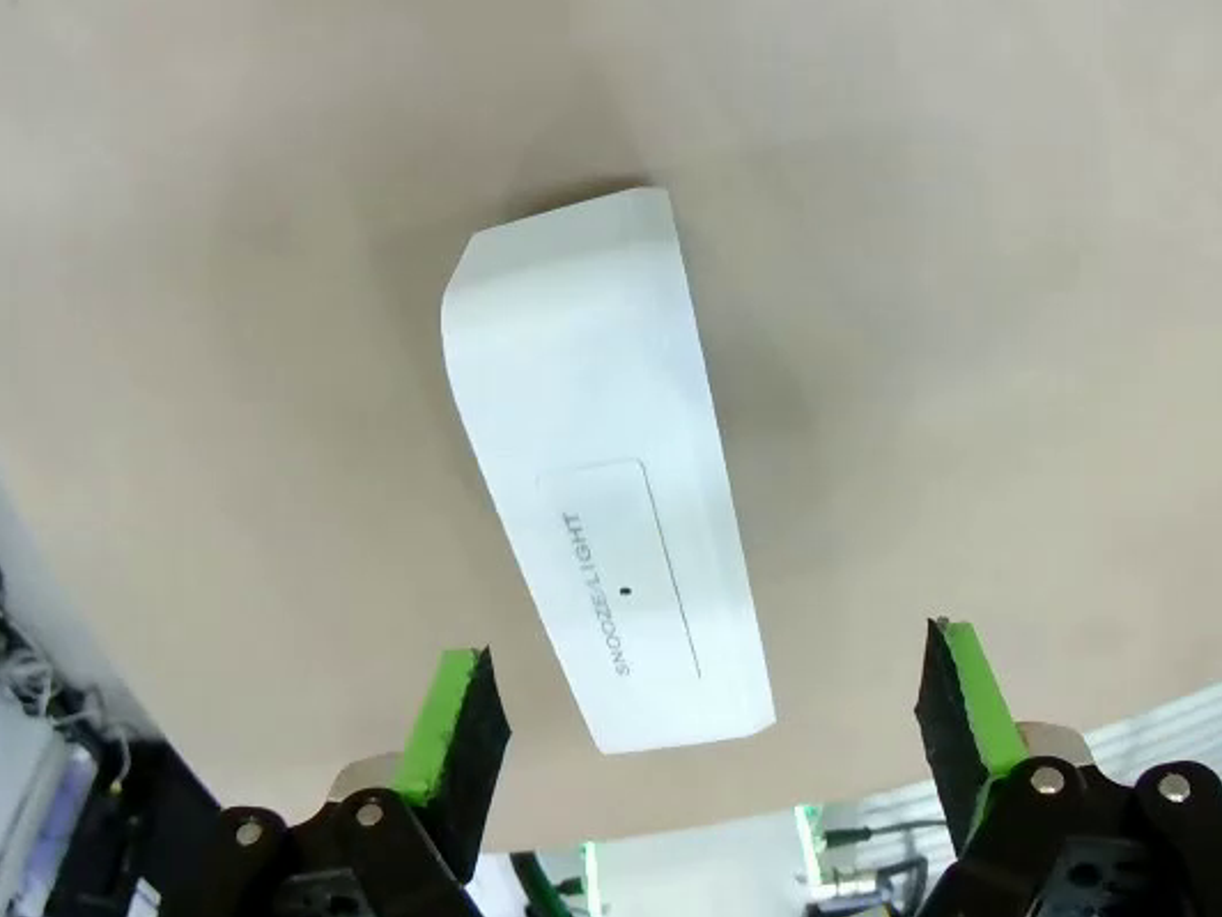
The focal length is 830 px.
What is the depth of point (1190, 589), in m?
0.302
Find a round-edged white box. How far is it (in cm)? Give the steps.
Position in the image: (596, 456)
Edge pixels: (492, 504), (723, 455)
Apparent size = √((723 − 492)² + (504 − 455)²) = 236 px
Actual size ≈ 4.7 cm
Distance = focal length × actual size / apparent size = 830 × 4.7 / 236 = 16.5 cm
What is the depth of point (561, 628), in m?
0.182
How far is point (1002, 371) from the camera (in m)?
0.241
